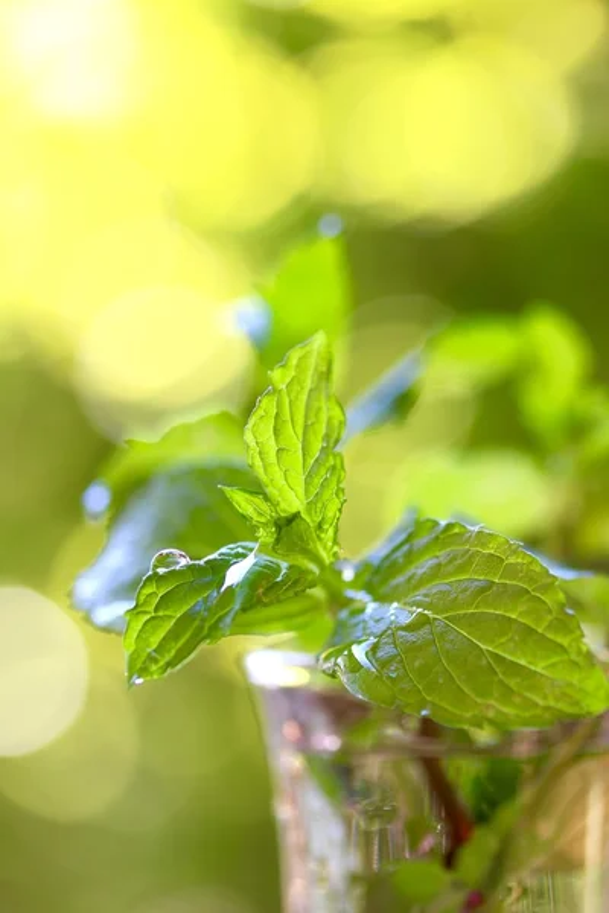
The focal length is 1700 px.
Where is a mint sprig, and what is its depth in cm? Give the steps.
Position in the image: (297, 458)
Opposite edges: (294, 559), (300, 346)
Apparent size = √((300 − 294)² + (559 − 346)²) = 213 px
Real size ≈ 2.4 cm
Depth = focal length × real size / apparent size = 1700 × 2.4 / 213 = 19.2 cm
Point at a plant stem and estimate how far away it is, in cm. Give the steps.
Position in the image: (446, 798)
Opposite edges: (424, 720), (451, 866)
Apparent size = √((451 − 424)² + (866 − 720)²) = 148 px
Real size ≈ 1.9 cm
Depth = focal length × real size / apparent size = 1700 × 1.9 / 148 = 21.8 cm
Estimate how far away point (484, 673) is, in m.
0.182
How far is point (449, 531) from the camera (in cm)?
19.1
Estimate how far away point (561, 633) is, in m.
0.181
